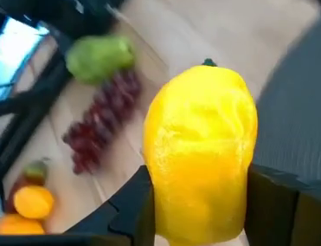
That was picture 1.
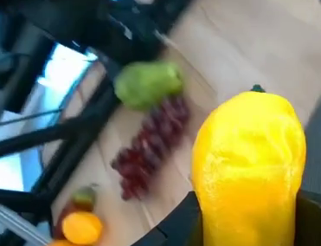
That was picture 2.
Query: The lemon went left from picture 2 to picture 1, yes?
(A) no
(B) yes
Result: (B) yes
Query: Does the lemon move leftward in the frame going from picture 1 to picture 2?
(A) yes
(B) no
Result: (B) no
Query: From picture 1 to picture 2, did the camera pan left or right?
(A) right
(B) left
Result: (B) left
